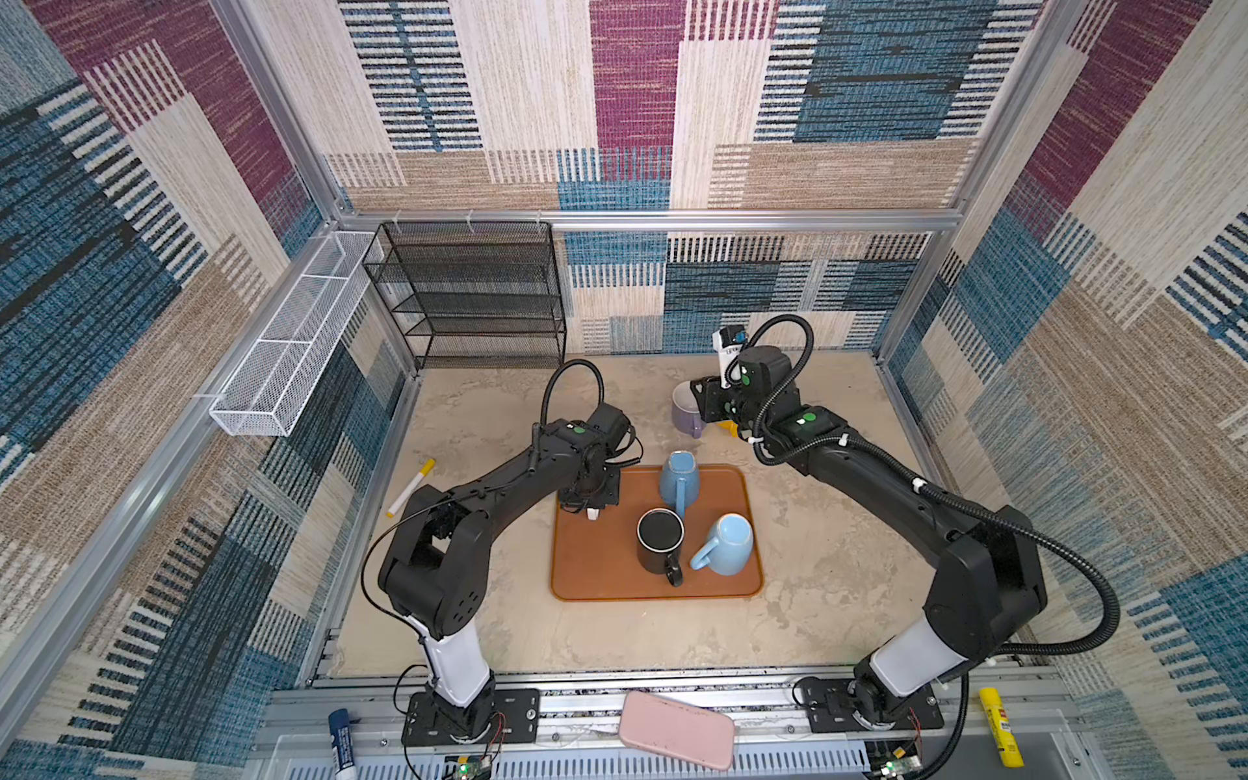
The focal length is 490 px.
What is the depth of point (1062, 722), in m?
0.745
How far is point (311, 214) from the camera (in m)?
0.903
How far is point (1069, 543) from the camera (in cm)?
75.0
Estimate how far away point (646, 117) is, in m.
0.832
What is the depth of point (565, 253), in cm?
105.2
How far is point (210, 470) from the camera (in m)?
0.675
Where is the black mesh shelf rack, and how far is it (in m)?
(418, 269), 1.067 m
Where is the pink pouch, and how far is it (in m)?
(657, 725), 0.723 m
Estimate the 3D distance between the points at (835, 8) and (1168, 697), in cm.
102.1
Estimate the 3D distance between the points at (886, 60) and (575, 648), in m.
1.064
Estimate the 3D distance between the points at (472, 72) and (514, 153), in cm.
13.4
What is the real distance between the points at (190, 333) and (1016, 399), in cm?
126.1
